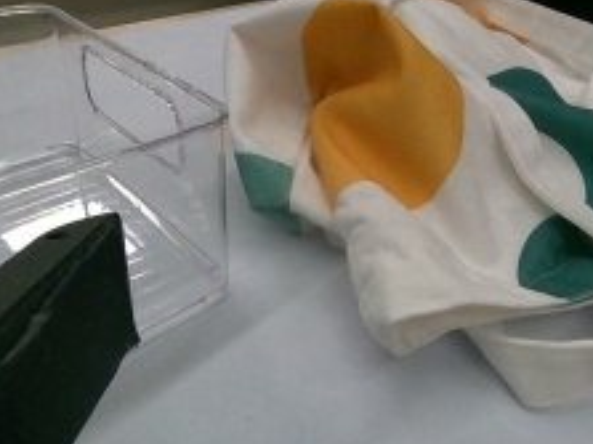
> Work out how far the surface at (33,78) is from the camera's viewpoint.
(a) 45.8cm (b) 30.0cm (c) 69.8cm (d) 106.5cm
(b)
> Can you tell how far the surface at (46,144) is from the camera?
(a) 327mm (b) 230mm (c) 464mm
(a)
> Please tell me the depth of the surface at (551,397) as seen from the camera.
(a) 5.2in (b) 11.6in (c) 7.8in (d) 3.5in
(c)
